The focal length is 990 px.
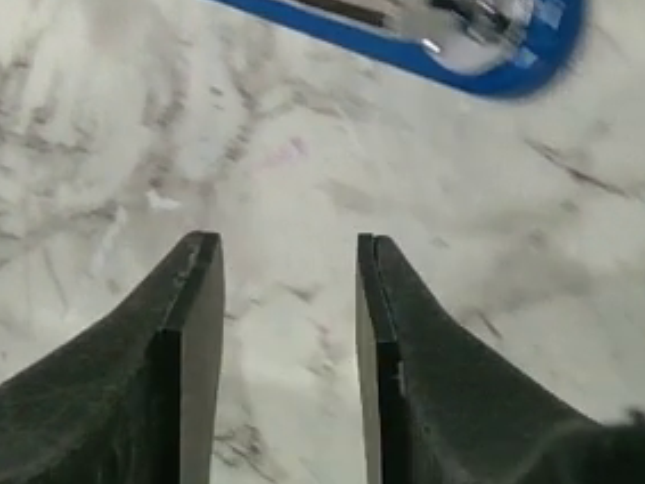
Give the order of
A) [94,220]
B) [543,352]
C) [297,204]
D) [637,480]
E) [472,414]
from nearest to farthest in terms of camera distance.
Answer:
[637,480] → [472,414] → [543,352] → [297,204] → [94,220]

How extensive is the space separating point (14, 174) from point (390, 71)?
0.673 feet

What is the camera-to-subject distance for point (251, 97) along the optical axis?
264 millimetres

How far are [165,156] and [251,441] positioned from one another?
0.09 m

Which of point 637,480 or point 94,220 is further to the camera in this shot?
point 94,220

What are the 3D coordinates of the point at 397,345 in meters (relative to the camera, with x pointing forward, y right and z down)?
(0.103, 0.008, 0.010)

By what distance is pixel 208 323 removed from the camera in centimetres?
14.6

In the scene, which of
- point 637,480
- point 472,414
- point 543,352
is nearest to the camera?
point 637,480

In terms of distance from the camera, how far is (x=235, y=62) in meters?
0.27

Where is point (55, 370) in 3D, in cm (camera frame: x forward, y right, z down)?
(9.5, -2.5, 1.2)

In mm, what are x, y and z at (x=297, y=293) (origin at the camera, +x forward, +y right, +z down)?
(256, -6, 12)

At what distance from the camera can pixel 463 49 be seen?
19.3 cm

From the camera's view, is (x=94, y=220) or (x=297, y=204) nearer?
(x=297, y=204)

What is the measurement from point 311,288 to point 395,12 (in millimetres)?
88

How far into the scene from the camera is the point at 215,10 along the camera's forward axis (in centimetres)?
27.4

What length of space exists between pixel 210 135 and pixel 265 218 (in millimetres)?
33

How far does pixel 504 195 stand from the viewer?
203 millimetres

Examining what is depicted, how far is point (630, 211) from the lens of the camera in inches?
7.15

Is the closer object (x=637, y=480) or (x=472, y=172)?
(x=637, y=480)

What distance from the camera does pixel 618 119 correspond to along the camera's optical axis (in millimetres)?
181

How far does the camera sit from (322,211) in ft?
0.81

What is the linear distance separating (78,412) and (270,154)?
17.9 cm
